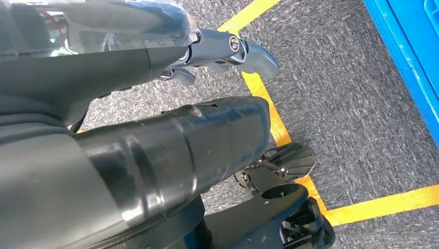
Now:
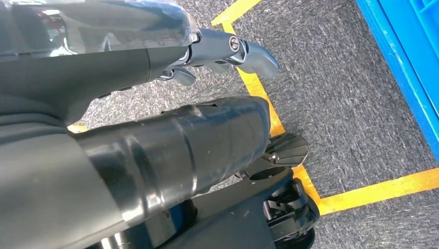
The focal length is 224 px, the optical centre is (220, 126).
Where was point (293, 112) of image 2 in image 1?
[300, 122]
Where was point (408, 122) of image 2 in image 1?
[418, 134]
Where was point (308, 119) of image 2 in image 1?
[315, 129]
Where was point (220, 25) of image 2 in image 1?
[226, 32]
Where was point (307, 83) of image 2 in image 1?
[315, 92]
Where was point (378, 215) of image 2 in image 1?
[387, 229]
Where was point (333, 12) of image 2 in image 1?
[342, 22]
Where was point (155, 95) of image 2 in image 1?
[159, 101]
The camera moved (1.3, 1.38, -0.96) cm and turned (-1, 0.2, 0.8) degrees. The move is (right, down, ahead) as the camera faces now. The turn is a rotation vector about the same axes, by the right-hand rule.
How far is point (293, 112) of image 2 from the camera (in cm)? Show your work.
Same point in image 1: (300, 122)
Lens distortion: small
Corrected for the turn = (300, 122) rotated by (1, -0.2, -0.8) degrees = (299, 117)
Shift in x = 299 − 293 = 6 px, too small to triangulate
Depth ≈ 62.4 cm
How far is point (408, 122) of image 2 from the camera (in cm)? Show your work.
Same point in image 1: (418, 134)
Lens distortion: small
Corrected for the turn = (418, 134) rotated by (1, -0.2, -0.8) degrees = (417, 127)
Shift in x = 417 − 408 = 9 px, too small to triangulate
Depth ≈ 53.1 cm
